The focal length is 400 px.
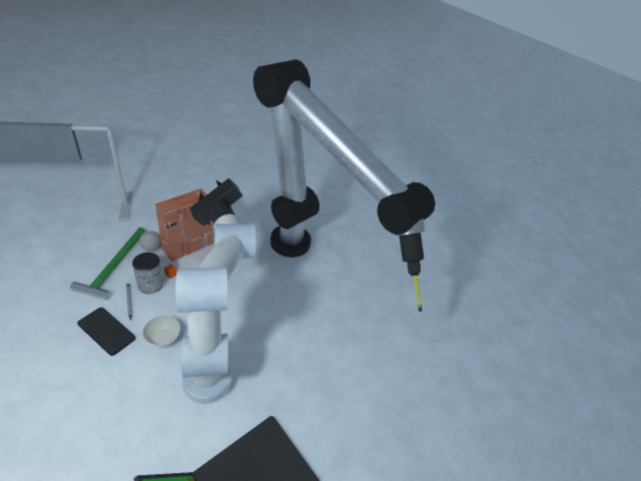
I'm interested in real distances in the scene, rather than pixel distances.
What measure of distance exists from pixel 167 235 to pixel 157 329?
28.2cm

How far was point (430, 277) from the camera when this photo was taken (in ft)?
4.699

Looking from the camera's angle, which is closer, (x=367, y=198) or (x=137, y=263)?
(x=137, y=263)

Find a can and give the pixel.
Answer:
(148, 273)

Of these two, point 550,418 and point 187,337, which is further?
point 550,418

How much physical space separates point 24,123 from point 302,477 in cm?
123.4

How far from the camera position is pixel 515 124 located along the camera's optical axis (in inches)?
99.61

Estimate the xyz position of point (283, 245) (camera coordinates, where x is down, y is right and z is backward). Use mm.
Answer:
(16, -126, -1387)

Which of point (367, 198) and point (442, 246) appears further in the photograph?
point (367, 198)

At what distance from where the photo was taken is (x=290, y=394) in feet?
3.422

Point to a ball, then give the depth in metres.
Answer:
(150, 241), 1.278 metres

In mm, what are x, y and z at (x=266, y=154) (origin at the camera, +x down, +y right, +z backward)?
(-393, -246, -1846)

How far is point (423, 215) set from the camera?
3.525ft

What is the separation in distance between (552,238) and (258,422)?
142.4 cm

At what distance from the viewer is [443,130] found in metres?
2.310

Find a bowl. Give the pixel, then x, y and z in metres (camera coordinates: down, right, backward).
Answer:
(160,331), at (0.251, -0.442, -1.113)

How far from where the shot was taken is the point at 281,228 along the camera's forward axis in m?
1.368

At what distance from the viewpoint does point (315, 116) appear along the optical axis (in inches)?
42.63

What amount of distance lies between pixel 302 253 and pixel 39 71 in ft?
5.940

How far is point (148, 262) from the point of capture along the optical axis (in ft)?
3.762

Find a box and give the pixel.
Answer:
[181,226]
